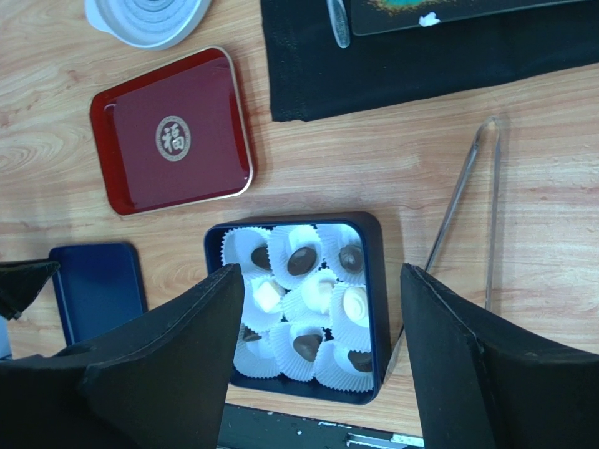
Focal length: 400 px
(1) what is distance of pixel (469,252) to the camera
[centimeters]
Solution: 37.4 centimeters.
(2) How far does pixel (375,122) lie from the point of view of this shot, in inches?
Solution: 15.6 inches.
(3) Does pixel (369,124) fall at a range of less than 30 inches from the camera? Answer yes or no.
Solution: Yes.
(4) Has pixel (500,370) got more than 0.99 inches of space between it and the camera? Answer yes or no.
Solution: Yes.
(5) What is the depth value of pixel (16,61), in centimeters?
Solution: 63.1 centimeters.
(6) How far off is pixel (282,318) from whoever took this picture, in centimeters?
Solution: 45.3 centimeters.
